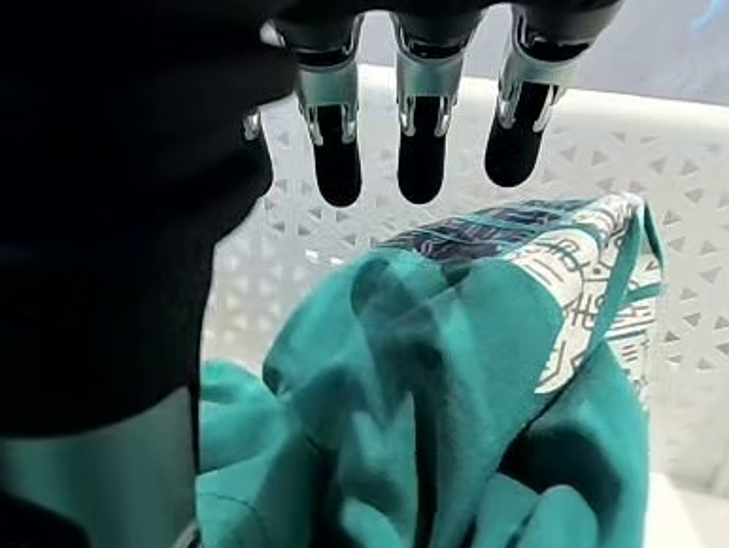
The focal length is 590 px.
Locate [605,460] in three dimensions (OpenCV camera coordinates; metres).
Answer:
(0.048, 0.037, 0.115)

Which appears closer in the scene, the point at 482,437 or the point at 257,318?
the point at 482,437

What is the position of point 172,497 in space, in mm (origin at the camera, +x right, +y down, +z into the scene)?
(-24, 28, 73)

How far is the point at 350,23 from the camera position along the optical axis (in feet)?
0.40

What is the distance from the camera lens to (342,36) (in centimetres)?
12.5

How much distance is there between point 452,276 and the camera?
128 millimetres

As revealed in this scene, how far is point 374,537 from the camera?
10.7 centimetres

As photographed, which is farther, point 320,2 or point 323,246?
point 323,246

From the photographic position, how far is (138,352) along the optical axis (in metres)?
0.06

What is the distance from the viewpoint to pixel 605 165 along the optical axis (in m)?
0.24

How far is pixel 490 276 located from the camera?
0.406ft

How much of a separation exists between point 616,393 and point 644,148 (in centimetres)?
13.7

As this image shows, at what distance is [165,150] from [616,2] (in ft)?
0.28

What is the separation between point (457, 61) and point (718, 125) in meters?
0.14

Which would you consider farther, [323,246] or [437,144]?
[323,246]

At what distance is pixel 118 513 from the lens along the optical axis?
6.8cm

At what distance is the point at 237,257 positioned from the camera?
0.29 m

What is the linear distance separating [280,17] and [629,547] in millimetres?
115

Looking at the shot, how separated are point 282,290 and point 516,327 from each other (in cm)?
18.3

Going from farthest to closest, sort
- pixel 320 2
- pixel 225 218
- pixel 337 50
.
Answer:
pixel 337 50 → pixel 320 2 → pixel 225 218

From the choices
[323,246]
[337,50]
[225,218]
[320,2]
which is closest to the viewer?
[225,218]

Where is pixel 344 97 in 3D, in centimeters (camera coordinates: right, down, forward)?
(-0.5, -4.1, 14.3)
